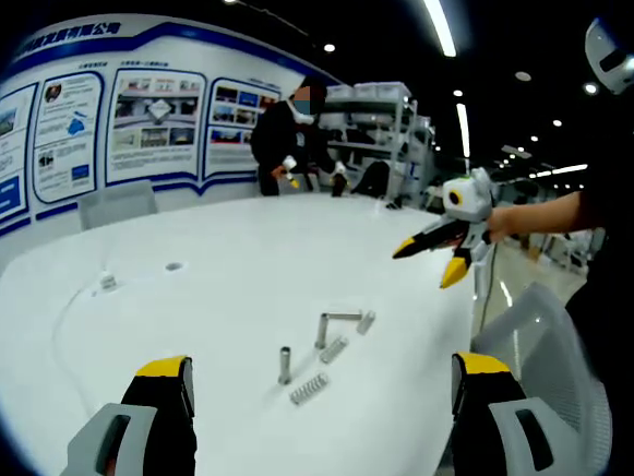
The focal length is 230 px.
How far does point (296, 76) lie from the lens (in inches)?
100.01

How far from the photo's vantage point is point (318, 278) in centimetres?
50.2

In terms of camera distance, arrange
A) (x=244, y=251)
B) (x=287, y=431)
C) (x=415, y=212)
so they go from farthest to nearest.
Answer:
(x=415, y=212) → (x=244, y=251) → (x=287, y=431)

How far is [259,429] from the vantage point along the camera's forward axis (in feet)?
0.57

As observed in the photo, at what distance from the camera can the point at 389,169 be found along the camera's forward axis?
2.27 m

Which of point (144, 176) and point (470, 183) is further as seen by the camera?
point (144, 176)

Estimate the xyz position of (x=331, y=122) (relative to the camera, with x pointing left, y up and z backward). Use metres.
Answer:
(-0.208, 1.732, -3.170)

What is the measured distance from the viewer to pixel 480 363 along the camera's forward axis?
0.07 meters

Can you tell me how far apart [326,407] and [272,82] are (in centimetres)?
301.0

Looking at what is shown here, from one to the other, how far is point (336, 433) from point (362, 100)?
2668mm

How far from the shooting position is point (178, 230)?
0.69 meters

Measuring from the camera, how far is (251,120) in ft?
7.58

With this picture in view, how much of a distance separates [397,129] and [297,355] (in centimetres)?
219.0

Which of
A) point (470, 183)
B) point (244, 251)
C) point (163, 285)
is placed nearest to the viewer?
point (470, 183)

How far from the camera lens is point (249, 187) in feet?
8.51

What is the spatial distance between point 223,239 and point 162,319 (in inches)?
15.05

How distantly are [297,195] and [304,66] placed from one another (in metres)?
2.37

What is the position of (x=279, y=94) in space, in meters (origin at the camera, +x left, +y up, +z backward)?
(0.462, 1.795, -2.463)

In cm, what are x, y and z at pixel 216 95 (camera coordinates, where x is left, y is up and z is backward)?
(100.8, 145.0, -185.5)

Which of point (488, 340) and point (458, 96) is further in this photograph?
point (458, 96)

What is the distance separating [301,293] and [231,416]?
280mm

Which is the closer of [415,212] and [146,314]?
[146,314]

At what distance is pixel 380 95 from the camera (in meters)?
2.13
